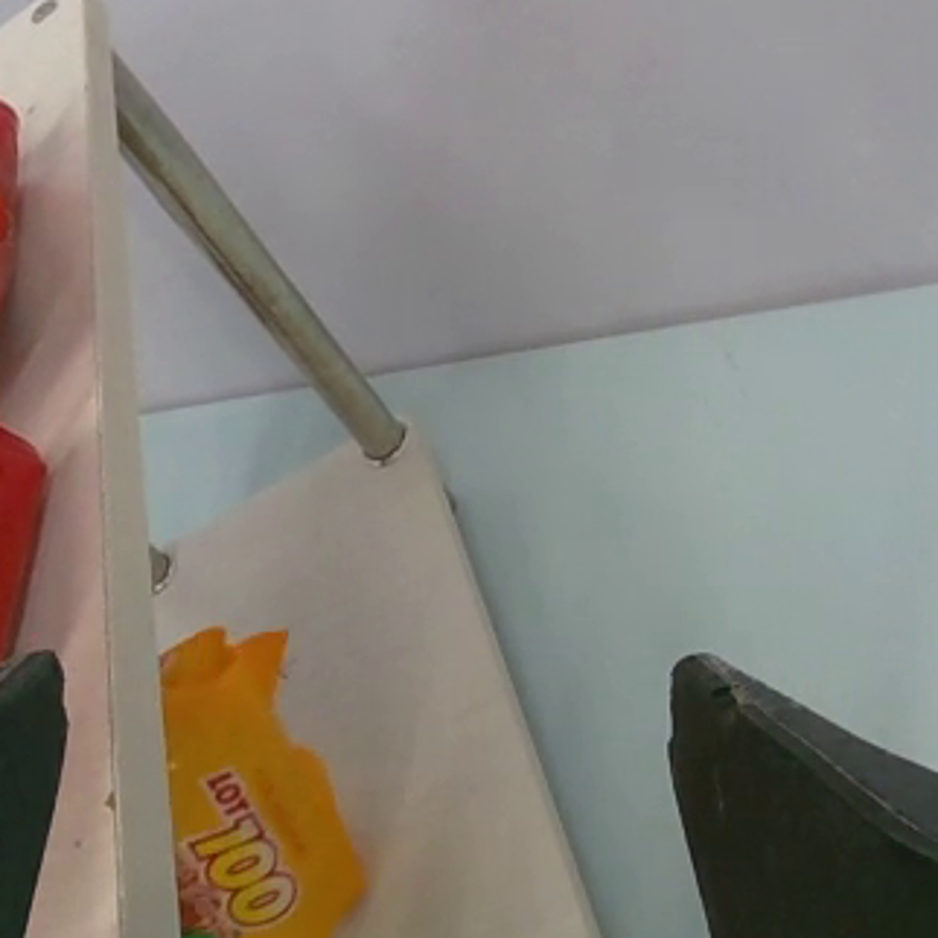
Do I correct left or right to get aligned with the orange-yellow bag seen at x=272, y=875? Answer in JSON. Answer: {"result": "left"}
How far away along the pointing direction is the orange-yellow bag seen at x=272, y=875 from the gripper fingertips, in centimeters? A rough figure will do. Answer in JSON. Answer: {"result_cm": 10}
